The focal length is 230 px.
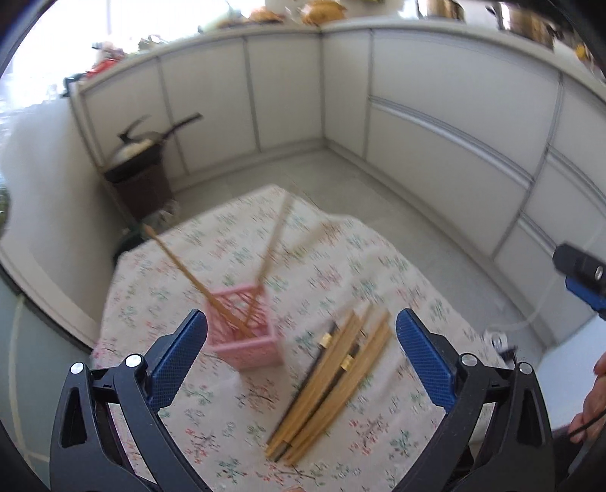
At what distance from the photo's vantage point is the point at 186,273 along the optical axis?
238 millimetres

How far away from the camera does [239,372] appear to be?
0.926ft

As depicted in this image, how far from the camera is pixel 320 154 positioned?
1.325 metres

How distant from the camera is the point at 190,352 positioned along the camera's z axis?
0.086 metres

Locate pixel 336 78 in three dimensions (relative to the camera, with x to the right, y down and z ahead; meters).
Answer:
(0.170, -0.847, 0.939)

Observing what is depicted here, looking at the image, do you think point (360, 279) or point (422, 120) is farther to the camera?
point (422, 120)

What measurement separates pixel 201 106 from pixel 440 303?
1168mm

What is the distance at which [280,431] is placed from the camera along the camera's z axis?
22.4 centimetres

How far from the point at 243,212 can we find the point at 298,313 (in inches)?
10.67

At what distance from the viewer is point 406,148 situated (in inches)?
31.14

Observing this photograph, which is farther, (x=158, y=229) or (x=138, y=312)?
(x=158, y=229)

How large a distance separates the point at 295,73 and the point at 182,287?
113.9 centimetres

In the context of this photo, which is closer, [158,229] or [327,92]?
[158,229]

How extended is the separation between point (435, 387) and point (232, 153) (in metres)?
1.274

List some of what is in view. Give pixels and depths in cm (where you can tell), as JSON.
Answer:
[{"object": "pink lattice basket", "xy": [247, 329]}, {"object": "lidded wok", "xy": [143, 146], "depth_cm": 65.5}, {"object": "floral tablecloth", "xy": [234, 427], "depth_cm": 22.6}, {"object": "white cabinets", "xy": [447, 150], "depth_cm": 62.0}]

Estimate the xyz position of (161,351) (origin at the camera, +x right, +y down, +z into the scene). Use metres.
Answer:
(-0.054, 0.040, 0.071)

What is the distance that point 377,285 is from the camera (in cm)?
37.3

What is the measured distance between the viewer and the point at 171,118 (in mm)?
838
